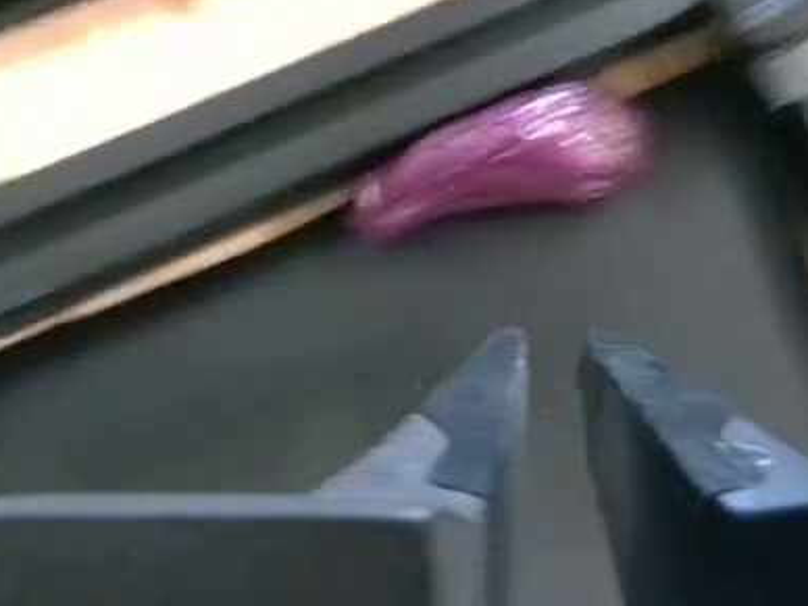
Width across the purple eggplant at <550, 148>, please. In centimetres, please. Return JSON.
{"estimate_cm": 1.9}
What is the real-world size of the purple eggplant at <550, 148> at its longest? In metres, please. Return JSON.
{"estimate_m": 0.055}
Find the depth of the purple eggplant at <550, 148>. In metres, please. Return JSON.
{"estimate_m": 0.120}
